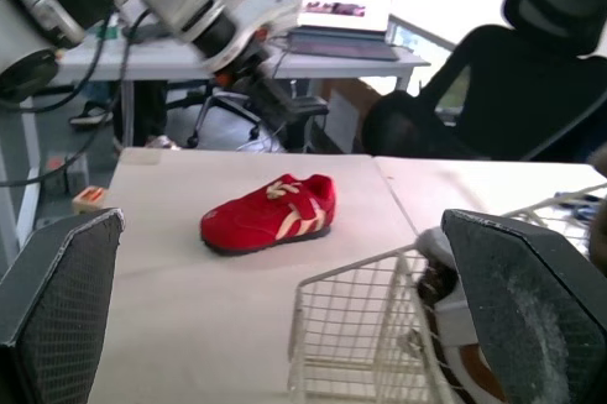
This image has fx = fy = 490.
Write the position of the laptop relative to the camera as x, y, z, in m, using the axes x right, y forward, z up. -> (0.315, 1.543, 0.636)
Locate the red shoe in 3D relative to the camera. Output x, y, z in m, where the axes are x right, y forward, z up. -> (0.049, 0.538, -0.008)
